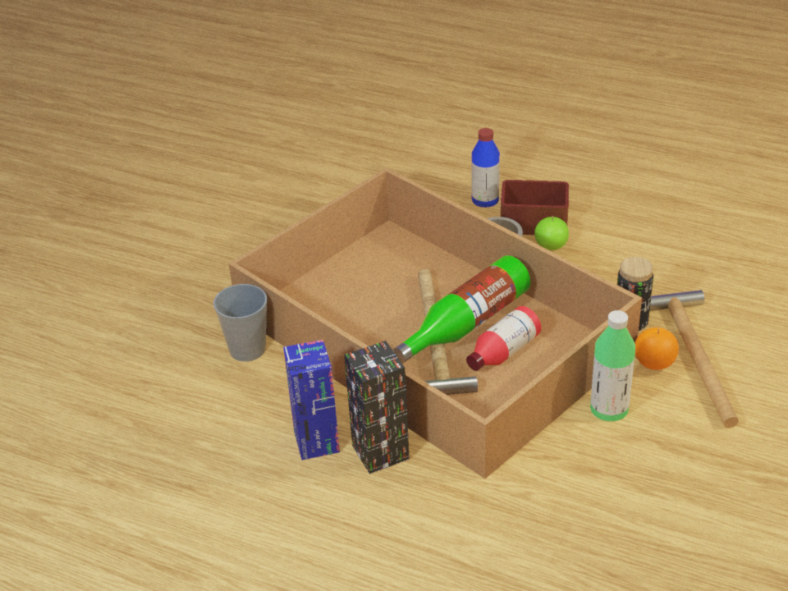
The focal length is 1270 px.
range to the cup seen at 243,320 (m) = 2.15
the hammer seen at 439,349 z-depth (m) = 2.19
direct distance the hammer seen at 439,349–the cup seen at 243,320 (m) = 0.34
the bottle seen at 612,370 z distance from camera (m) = 2.01
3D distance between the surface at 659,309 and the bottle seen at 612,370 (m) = 0.32
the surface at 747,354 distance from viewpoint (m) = 2.19
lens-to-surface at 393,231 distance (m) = 2.50
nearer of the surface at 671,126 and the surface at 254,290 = surface at 254,290
